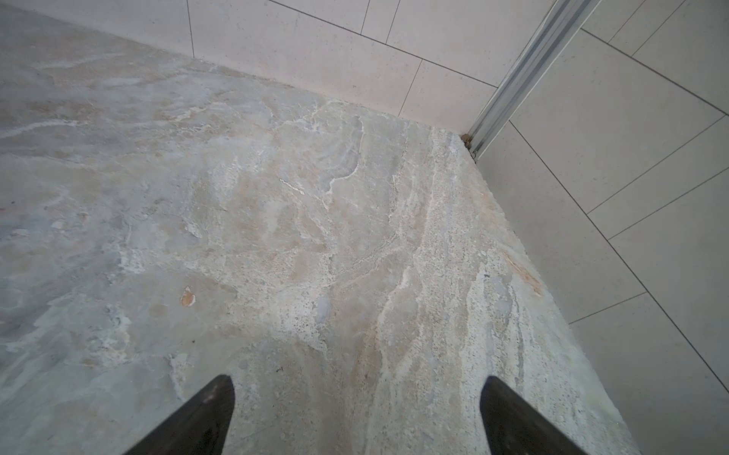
### If I'm looking through this camera, how far away is the spot at (130, 151)?
21.1 centimeters

### distance camera the spot at (281, 123)
29.8 centimeters

### Estimate depth: the spot at (267, 422).
13.6 centimeters

